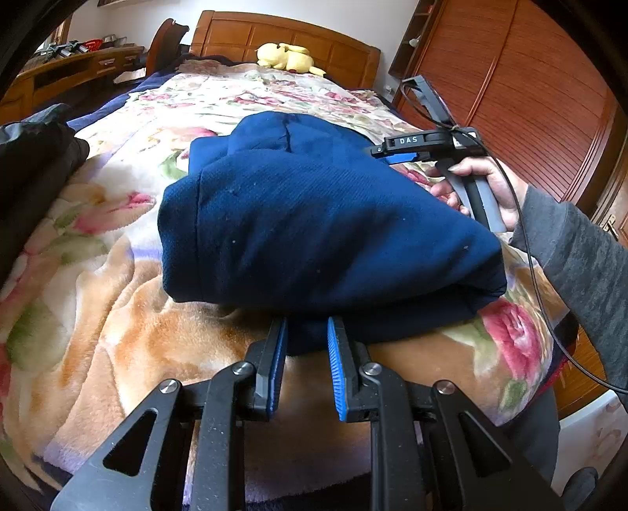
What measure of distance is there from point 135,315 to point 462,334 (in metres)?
0.232

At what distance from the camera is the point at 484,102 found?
0.752 meters

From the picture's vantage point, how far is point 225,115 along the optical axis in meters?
0.419

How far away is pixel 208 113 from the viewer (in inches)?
16.25

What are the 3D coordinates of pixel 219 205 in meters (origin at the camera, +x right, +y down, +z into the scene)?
(-0.034, -0.023, 0.088)

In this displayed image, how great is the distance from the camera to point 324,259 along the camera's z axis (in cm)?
10.1

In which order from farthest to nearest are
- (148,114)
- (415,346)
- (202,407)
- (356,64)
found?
(356,64)
(148,114)
(415,346)
(202,407)

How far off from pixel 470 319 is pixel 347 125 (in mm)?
609

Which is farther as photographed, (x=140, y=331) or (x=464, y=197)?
(x=464, y=197)

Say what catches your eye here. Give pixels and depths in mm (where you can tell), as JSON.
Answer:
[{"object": "navy garment", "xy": [314, 219], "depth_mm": 97}, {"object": "wooden headboard", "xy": [290, 35]}, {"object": "floral blanket", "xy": [98, 283]}]

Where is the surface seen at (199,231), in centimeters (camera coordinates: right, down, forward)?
(-4.2, -1.3, 8.7)

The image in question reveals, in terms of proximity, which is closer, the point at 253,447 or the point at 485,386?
the point at 253,447

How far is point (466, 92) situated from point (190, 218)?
149.1 cm

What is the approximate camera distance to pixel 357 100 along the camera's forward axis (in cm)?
114.4

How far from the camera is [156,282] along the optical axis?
129 millimetres

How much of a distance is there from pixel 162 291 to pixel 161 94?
776 millimetres

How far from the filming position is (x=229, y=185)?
89 mm

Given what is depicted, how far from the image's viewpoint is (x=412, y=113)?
1.271 metres
